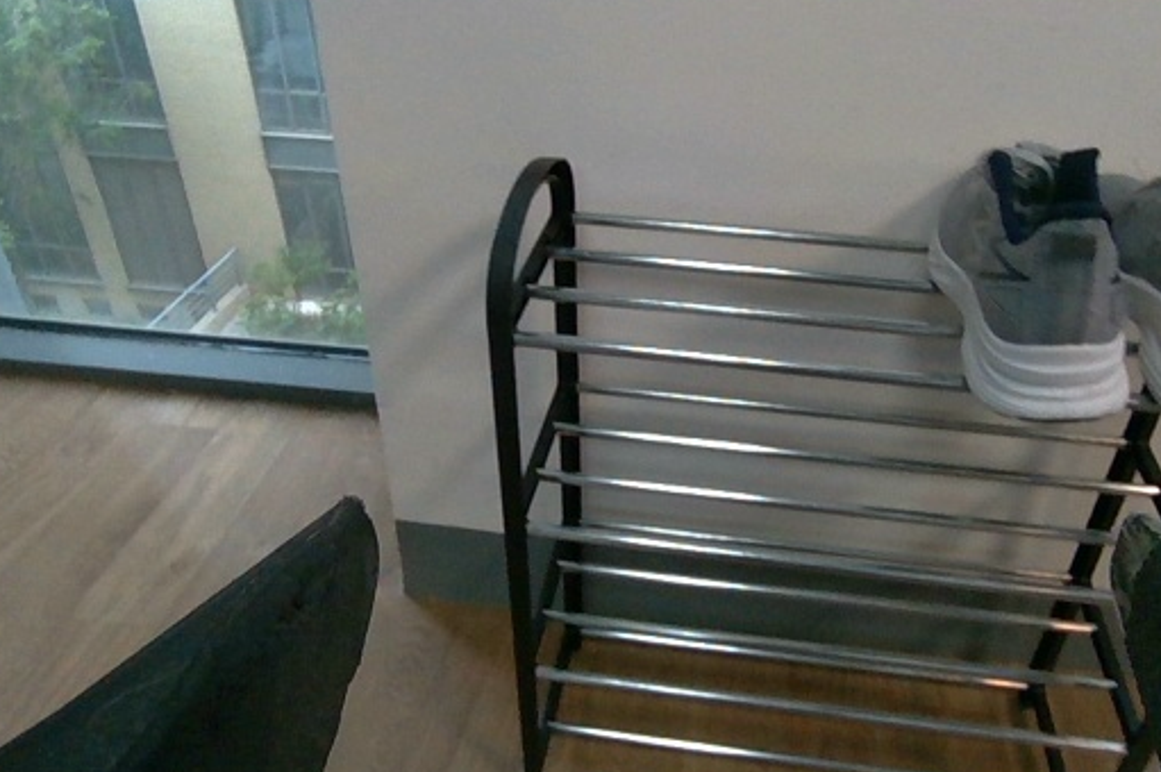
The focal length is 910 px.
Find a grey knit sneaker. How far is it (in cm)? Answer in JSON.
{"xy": [1023, 250], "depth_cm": 45.7}
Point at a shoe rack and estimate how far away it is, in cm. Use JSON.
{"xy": [660, 407], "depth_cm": 72.6}
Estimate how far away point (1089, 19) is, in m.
0.54
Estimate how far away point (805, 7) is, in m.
0.55
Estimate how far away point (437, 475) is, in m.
0.80
